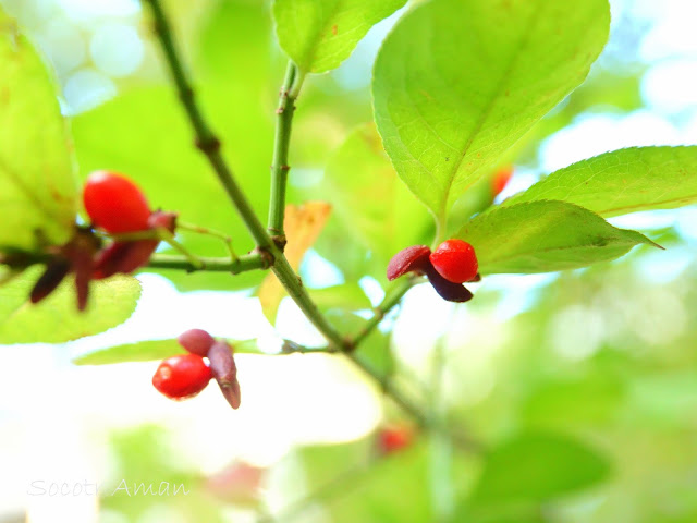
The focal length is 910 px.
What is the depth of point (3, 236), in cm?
8.2
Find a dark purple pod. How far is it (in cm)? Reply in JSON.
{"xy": [224, 372], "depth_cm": 9.9}
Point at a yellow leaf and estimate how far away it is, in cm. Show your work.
Position in the image: (295, 248)
Edges: (264, 314), (315, 202)
Size in the image = sqrt((315 - 264)**2 + (314 - 202)**2) = 123 px
Physical size ~ 1.6 cm
Distance from the camera = focal length * physical size / size in the image = 910 * 1.6 / 123 = 11.8 cm
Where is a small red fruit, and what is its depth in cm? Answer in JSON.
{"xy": [115, 203], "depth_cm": 8.4}
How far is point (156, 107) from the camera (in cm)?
13.4
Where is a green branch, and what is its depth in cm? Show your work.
Position in the image: (281, 154)
Edges: (274, 241), (290, 62)
Size in the image = sqrt((290 - 274)**2 + (241 - 62)**2) = 180 px
Physical size ~ 1.9 cm
Distance from the camera = focal length * physical size / size in the image = 910 * 1.9 / 180 = 9.6 cm
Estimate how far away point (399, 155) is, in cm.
9.7
